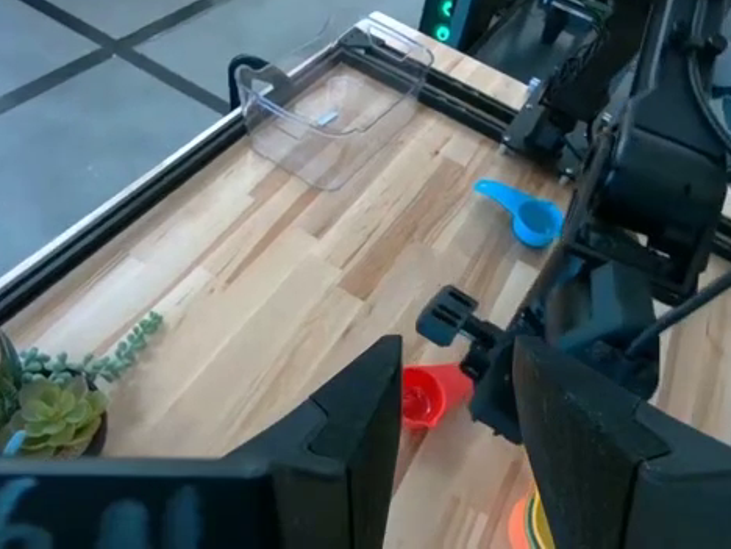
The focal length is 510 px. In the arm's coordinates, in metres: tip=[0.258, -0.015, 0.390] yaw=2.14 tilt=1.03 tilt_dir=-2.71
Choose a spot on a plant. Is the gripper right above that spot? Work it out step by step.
Plant: pixel (60, 416)
Where the gripper would land: below the image
Gap right in the image ≈ -0.217 m
Gap up in the image ≈ 0.096 m
Image right, in the arm's axes = (cos(yaw), sin(yaw)) = (cos(2.14), sin(2.14)) = (-0.539, 0.842)
Image up, in the arm's axes = (-sin(yaw), cos(yaw)) = (-0.842, -0.539)
Move = gap right · image right + gap up · image up = -0.217 · (-0.539, 0.842) + 0.096 · (-0.842, -0.539) = (0.036, -0.234) m
New position = tip + move = (0.258, -0.015) + (0.036, -0.234) = (0.294, -0.249) m
Length of the move = √(0.036² + (-0.234)²) = 0.237 m
Lined up (within 0.02 m)? 0.237 ≥ 0.02, so no
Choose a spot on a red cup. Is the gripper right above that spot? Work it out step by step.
Red cup: pixel (435, 383)
Where the gripper would land: below the image
Gap right in the image ≈ 0.088 m
Gap up in the image ≈ 0.177 m
Image right, in the arm's axes = (cos(yaw), sin(yaw)) = (cos(2.14), sin(2.14)) = (-0.539, 0.842)
Image up, in the arm's axes = (-sin(yaw), cos(yaw)) = (-0.842, -0.539)
Move = gap right · image right + gap up · image up = 0.088 · (-0.539, 0.842) + 0.177 · (-0.842, -0.539) = (-0.196, -0.021) m
New position = tip + move = (0.258, -0.015) + (-0.196, -0.021) = (0.062, -0.036) m
Length of the move = √((-0.196)² + (-0.021)²) = 0.197 m
Lined up (within 0.02 m)? 0.197 ≥ 0.02, so no
